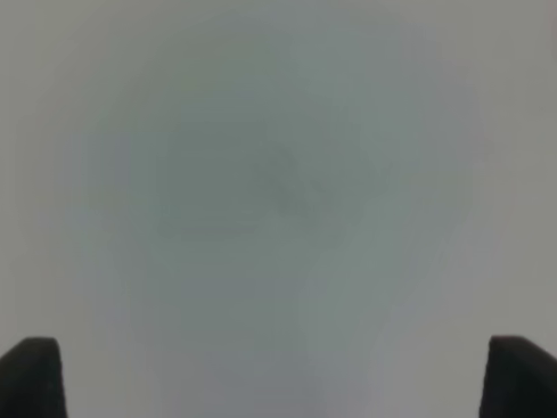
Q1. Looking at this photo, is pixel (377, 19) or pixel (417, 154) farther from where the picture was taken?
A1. Pixel (377, 19).

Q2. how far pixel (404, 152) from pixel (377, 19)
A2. 11.7 centimetres.

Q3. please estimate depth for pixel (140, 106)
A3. 45.3 centimetres.

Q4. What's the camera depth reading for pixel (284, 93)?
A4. 45.5 centimetres.

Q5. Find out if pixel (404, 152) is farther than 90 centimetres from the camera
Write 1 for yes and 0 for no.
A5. 0

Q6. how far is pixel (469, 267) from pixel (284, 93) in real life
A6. 16.3 centimetres.

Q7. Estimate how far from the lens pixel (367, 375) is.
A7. 35.1 centimetres.

